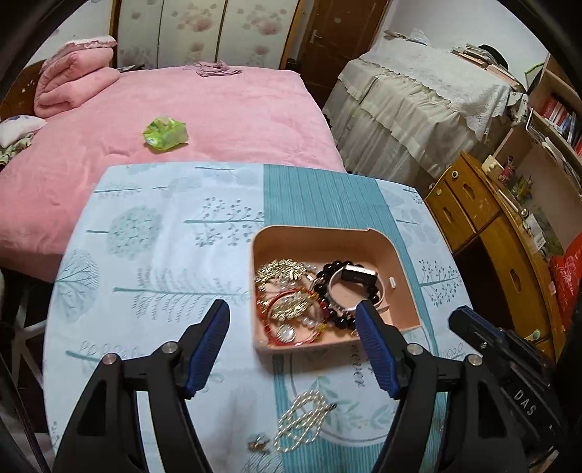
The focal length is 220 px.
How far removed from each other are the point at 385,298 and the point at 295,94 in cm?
115.7

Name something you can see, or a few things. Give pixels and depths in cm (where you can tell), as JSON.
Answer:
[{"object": "black bead bracelet", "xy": [327, 271]}, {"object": "white watch", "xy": [358, 275], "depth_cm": 25.3}, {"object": "pink tray", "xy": [320, 233], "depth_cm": 25.4}, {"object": "green wrapper", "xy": [165, 133], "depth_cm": 49.1}, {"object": "pearl strand", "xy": [302, 418]}, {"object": "pink bed", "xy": [182, 109], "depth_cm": 69.9}]

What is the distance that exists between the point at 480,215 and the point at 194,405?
1.015 metres

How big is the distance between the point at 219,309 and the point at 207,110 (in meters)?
0.883

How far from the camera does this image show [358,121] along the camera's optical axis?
4.403ft

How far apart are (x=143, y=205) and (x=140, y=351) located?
19.9 centimetres

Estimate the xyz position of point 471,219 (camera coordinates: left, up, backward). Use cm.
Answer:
(-74.6, 11.3, -69.0)

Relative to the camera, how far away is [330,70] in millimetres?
2268

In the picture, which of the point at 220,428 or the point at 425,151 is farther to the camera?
the point at 425,151

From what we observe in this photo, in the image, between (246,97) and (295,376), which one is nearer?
(295,376)

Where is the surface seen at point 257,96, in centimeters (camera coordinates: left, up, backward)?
(15.3, 71.2, -88.3)

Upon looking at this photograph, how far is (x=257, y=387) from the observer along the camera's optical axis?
18.2 centimetres

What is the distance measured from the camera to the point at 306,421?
0.549ft

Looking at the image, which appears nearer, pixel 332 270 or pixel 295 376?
pixel 295 376

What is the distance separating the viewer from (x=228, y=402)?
0.166 m

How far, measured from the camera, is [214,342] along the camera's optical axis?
0.088 metres

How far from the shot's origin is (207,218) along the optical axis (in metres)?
0.280

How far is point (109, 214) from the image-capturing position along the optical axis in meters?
0.243
